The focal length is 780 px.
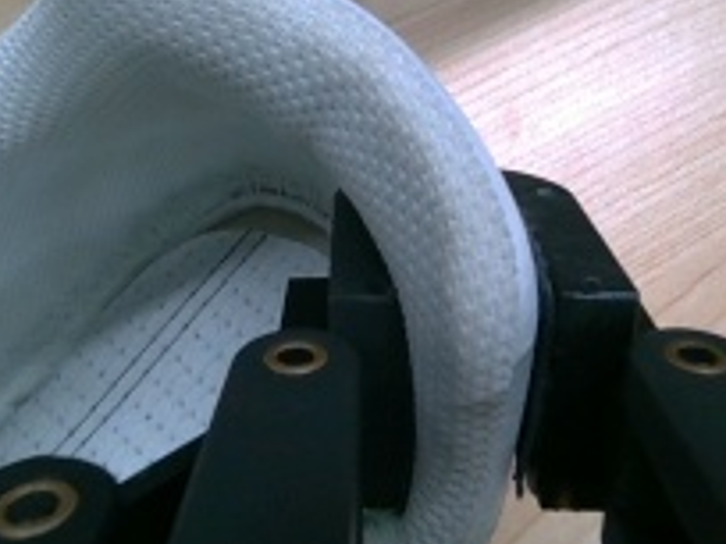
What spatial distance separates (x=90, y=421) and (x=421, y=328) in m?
0.080

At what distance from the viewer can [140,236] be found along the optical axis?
13.5 cm

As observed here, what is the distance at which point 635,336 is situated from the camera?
7.9 cm

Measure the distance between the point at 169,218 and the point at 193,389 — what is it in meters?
0.031

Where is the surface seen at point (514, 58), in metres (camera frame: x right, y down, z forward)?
(0.034, -0.047, 0.169)

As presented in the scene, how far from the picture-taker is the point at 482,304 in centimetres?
7.6

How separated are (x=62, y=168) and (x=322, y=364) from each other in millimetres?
47

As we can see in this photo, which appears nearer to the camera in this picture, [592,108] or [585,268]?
[585,268]

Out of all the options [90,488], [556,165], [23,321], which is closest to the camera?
[90,488]

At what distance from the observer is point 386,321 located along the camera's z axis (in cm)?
8.0

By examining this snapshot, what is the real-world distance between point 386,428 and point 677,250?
10.2 centimetres

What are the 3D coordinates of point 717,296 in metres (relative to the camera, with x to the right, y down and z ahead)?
(0.073, 0.005, 0.159)

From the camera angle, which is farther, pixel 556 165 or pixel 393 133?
pixel 556 165

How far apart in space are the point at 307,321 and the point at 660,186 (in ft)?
0.341

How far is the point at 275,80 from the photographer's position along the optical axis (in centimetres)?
7.8

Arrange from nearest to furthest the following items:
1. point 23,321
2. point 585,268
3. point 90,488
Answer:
point 90,488 → point 585,268 → point 23,321

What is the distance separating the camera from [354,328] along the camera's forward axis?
8.1 centimetres

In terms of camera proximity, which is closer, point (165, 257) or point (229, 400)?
point (229, 400)

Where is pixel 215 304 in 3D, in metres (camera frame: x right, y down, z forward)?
(-0.027, 0.006, 0.144)

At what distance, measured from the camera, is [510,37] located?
170mm

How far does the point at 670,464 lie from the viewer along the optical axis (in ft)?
0.214

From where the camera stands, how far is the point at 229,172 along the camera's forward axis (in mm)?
127
